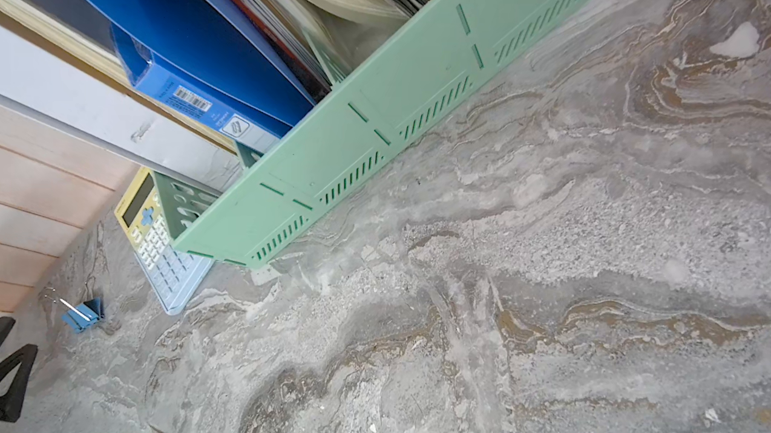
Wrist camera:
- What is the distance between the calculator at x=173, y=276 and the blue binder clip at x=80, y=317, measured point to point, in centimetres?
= 17
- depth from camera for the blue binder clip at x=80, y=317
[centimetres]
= 48
